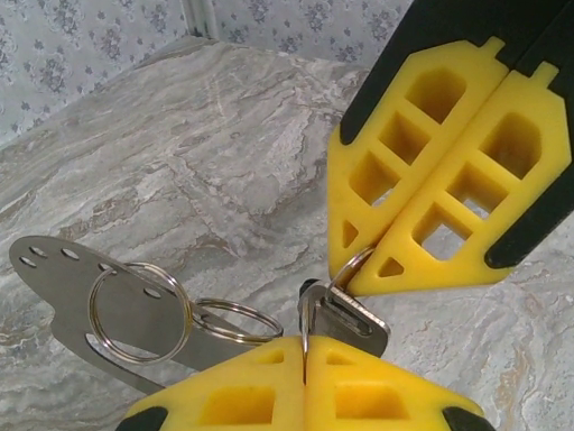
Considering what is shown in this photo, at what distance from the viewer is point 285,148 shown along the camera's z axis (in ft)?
1.708

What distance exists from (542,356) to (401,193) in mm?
290

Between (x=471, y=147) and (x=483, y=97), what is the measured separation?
10 millimetres

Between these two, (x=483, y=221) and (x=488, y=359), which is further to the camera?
(x=488, y=359)

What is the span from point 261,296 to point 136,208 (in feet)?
0.598

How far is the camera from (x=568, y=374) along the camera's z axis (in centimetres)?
30.4

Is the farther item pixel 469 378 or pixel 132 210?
pixel 132 210

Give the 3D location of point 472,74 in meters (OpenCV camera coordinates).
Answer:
(0.038, -0.029, 0.087)

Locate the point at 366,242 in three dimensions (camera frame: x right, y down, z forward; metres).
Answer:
(0.019, 0.006, 0.103)

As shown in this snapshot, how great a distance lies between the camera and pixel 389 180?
0.106m

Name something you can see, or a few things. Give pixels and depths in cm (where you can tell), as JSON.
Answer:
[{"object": "keyring", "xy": [352, 267]}, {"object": "small silver key", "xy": [350, 319], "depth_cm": 10.9}]

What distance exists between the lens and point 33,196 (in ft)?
1.616

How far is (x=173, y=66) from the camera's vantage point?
70.6 cm

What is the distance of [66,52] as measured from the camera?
0.647 m

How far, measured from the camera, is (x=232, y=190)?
1.559 ft

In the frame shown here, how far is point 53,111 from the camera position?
0.656 metres

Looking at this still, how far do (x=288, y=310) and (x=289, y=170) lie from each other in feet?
0.597

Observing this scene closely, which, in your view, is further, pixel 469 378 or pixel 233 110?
pixel 233 110
